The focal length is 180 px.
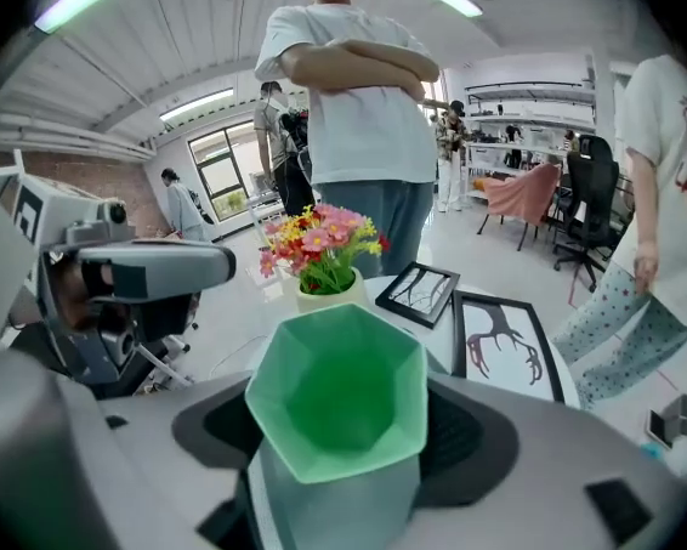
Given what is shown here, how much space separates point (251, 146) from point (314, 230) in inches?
197.86

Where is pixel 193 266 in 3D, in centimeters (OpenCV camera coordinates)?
(-8.8, -0.6, 8.9)

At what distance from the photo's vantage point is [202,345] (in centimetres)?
118.5

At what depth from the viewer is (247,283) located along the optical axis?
6.181 ft

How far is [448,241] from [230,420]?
6.940ft

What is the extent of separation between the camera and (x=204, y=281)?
95 mm

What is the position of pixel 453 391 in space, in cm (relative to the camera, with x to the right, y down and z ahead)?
(4.8, 4.9, 6.4)

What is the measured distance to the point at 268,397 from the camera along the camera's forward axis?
0.273 ft

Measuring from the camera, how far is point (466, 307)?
0.26 m

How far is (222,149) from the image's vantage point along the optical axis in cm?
332.0

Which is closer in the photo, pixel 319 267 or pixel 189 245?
pixel 189 245

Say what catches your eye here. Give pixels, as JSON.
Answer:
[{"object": "faceted green cup", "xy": [336, 400]}]

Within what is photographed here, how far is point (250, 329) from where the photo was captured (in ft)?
4.24

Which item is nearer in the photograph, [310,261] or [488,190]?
[310,261]

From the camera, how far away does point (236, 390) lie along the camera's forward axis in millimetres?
65

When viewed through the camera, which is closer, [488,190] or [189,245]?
[189,245]

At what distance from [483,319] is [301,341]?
0.895 ft

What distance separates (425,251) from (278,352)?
180.5 centimetres
